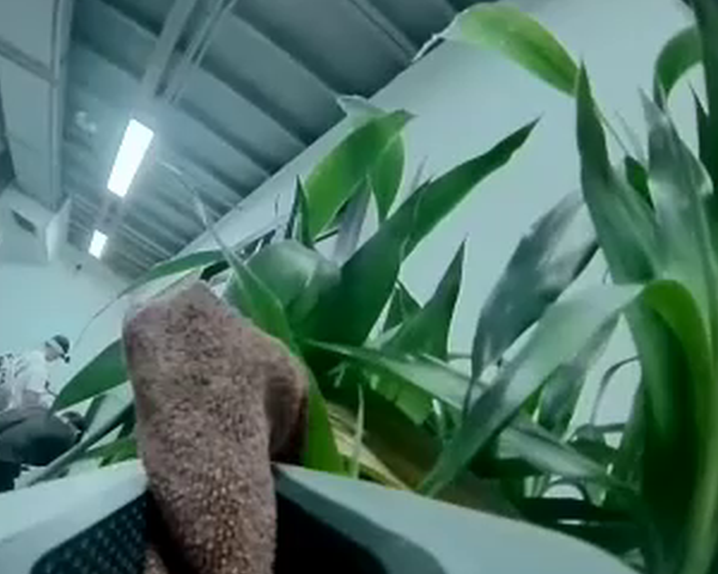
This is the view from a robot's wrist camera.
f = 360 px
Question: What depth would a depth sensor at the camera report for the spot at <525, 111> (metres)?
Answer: 1.00 m

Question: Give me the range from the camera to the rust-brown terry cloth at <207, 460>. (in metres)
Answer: 0.07 m

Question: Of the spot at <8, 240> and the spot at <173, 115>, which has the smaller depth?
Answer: The spot at <173, 115>

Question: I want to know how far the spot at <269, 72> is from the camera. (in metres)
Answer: 1.90 m

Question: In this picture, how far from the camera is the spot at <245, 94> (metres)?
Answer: 2.05 m

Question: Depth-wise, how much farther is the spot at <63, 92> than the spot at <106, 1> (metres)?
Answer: 0.39 m

